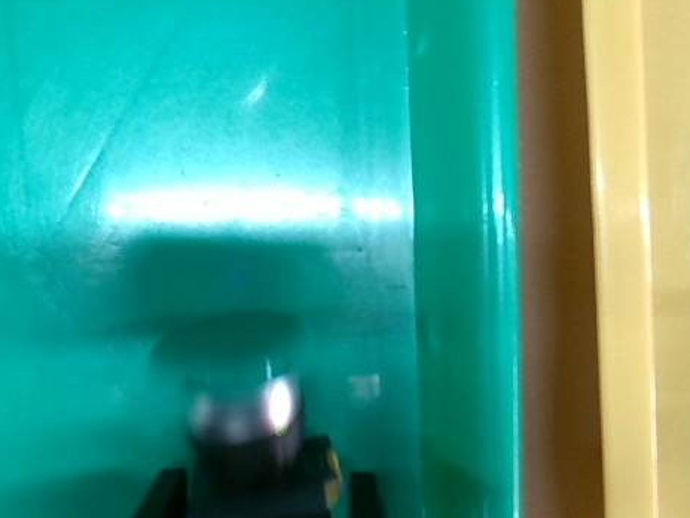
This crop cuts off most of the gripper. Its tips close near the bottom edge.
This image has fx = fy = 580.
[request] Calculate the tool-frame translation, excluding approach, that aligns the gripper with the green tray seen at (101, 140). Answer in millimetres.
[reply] Move the gripper 46 mm left and 102 mm up.
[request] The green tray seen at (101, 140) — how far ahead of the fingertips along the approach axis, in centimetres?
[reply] That'd be 0.6 cm.
